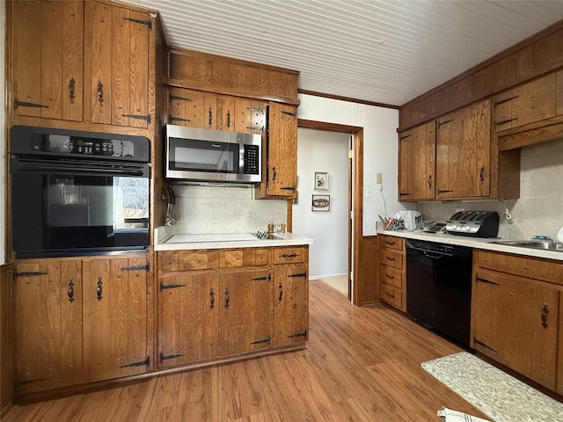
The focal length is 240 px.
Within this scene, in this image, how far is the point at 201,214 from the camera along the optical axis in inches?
96.4

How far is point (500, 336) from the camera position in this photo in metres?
1.87

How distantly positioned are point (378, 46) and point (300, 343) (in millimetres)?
2739

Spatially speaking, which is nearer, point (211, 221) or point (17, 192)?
point (17, 192)

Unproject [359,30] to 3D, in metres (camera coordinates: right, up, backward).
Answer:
(0.62, 1.44, -1.88)

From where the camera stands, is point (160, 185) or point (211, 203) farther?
point (211, 203)

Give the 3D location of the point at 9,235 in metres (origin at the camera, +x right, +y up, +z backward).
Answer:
(-1.72, -0.15, -1.49)

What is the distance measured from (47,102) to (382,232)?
11.3 feet

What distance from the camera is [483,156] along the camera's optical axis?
229cm

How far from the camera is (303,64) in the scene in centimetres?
237

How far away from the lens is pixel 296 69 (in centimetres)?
247

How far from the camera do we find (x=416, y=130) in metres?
3.05

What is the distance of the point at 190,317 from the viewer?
183cm

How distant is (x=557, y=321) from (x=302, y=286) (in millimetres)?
1733

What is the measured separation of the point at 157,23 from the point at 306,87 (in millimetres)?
1610

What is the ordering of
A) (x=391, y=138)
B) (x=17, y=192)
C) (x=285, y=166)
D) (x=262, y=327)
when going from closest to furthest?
(x=17, y=192) → (x=262, y=327) → (x=285, y=166) → (x=391, y=138)

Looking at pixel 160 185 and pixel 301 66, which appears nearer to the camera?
pixel 160 185

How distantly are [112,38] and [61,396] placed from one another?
8.11 ft

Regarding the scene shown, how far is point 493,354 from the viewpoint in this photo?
1.92m

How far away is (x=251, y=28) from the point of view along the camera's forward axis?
189 cm

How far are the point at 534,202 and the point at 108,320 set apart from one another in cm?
367

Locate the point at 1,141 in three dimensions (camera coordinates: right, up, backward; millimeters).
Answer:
(-1729, 426, -1455)

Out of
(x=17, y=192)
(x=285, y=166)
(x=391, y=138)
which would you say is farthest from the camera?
(x=391, y=138)
